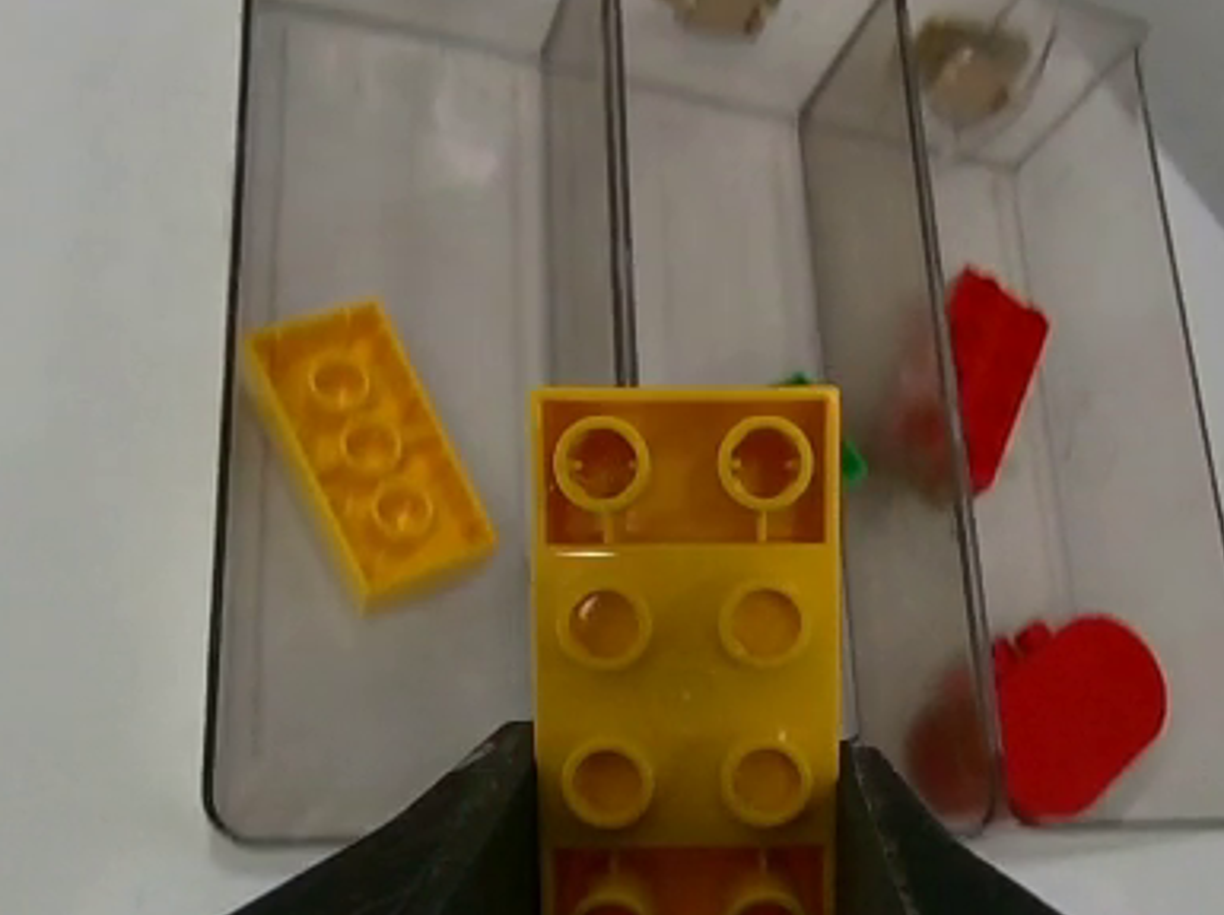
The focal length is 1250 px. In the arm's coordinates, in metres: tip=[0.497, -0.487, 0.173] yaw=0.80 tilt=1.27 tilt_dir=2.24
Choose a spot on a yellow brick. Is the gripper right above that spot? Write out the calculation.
Yellow brick: pixel (367, 449)
Going straight down, the gripper lands at: (690, 770)
Offset right in the image ~ -0.033 m
Offset up in the image ~ 0.096 m
Image right, in the arm's axes = (cos(yaw), sin(yaw)) = (cos(0.80), sin(0.80)) = (0.697, 0.717)
Image up, in the arm's axes = (-sin(yaw), cos(yaw)) = (-0.717, 0.697)
Move = offset right * image right + offset up * image up = -0.033 * (0.697, 0.717) + 0.096 * (-0.717, 0.697) = (-0.092, 0.043) m
New position = tip + move = (0.497, -0.487) + (-0.092, 0.043) = (0.405, -0.444) m
Distance to move = sqrt((-0.092)**2 + 0.043**2) = 0.102 m
Lined up (within 0.02 m)? 0.102 >= 0.02, so no
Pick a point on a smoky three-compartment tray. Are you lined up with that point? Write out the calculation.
Smoky three-compartment tray: pixel (392, 144)
Going straight down, the gripper lands at: (690, 770)
Offset right in the image ~ -0.036 m
Offset up in the image ~ 0.191 m
Image right, in the arm's axes = (cos(yaw), sin(yaw)) = (cos(0.80), sin(0.80)) = (0.697, 0.717)
Image up, in the arm's axes = (-sin(yaw), cos(yaw)) = (-0.717, 0.697)
Move = offset right * image right + offset up * image up = -0.036 * (0.697, 0.717) + 0.191 * (-0.717, 0.697) = (-0.162, 0.107) m
New position = tip + move = (0.497, -0.487) + (-0.162, 0.107) = (0.335, -0.380) m
Distance to move = sqrt((-0.162)**2 + 0.107**2) = 0.194 m
Lined up (within 0.02 m)? 0.194 >= 0.02, so no
